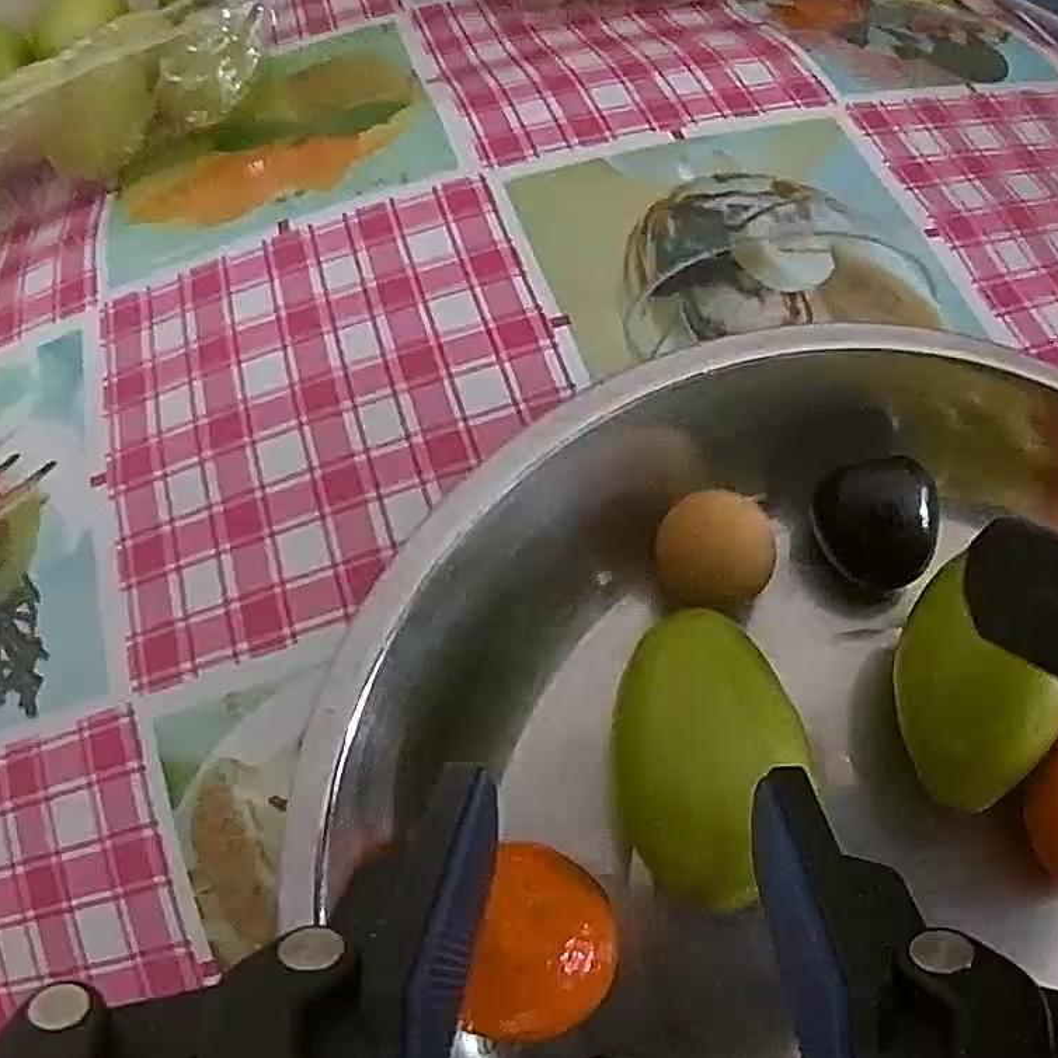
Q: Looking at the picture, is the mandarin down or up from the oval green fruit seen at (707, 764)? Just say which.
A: Down.
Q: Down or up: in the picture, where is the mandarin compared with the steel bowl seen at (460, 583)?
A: Down.
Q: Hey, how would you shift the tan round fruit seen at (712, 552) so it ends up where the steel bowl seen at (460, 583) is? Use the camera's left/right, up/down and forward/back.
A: 5 centimeters left / 1 centimeter down / 1 centimeter back.
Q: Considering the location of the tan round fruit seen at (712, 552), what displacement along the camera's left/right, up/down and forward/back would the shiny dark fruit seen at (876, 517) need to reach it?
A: 4 centimeters left / 1 centimeter down / 1 centimeter back.
